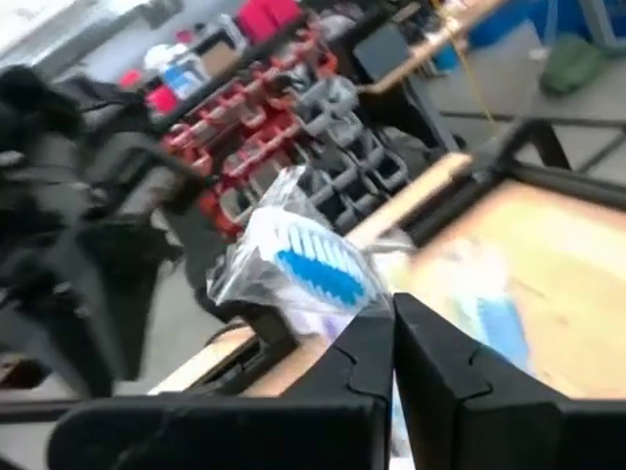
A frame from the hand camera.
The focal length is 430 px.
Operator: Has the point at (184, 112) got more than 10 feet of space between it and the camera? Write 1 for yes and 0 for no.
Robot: 0
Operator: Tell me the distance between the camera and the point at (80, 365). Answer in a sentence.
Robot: It's 0.7 feet away.
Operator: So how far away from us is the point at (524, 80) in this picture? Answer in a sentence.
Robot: Its depth is about 9.3 feet.
